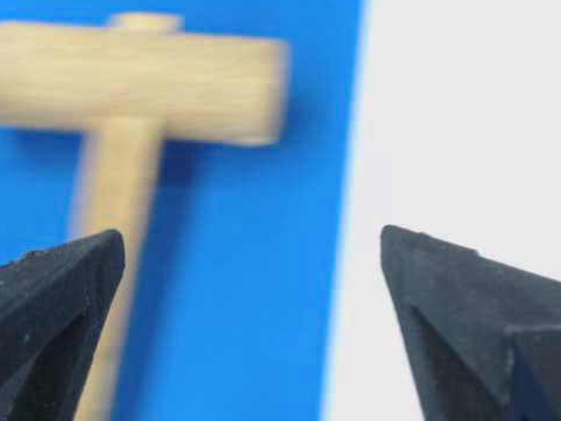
Input: hammer visible?
Output: yes
